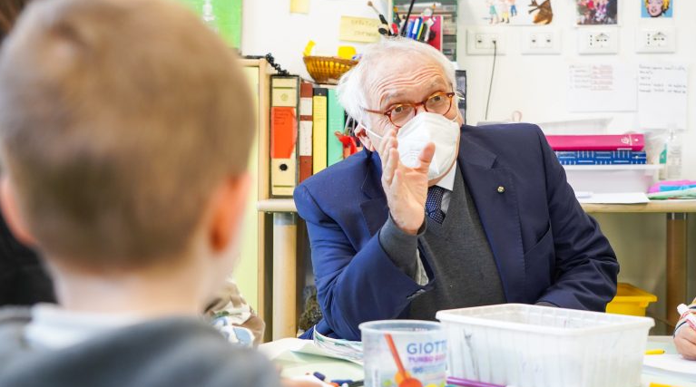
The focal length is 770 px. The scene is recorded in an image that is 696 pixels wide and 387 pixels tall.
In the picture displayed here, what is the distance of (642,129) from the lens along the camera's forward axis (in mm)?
2921

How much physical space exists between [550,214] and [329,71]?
144cm

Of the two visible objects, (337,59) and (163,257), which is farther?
(337,59)

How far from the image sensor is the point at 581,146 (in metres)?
2.52

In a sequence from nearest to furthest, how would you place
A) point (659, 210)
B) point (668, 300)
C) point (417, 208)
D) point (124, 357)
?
point (124, 357)
point (417, 208)
point (659, 210)
point (668, 300)

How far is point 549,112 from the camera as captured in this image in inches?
118

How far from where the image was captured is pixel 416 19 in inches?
112

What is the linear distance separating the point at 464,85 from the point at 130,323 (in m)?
2.55

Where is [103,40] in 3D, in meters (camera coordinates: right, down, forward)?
(-0.14, -0.09, 0.45)

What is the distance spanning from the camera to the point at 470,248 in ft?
4.84

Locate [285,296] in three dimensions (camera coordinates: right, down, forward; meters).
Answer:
(-0.20, 0.34, 2.50)

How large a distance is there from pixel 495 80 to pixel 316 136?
77 cm

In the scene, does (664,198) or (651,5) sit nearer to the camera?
(664,198)

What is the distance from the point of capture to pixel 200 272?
505 millimetres

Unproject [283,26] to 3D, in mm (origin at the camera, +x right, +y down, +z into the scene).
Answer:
(-257, -666, 3077)

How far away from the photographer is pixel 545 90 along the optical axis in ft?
9.82

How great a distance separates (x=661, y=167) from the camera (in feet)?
8.73

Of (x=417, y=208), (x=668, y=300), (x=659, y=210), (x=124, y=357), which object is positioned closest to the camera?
(x=124, y=357)

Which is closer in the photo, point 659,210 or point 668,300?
point 659,210

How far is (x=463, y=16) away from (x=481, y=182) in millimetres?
1624

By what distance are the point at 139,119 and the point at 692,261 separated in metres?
2.90

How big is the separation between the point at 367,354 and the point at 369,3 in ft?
7.68

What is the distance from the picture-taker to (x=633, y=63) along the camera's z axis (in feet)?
9.67
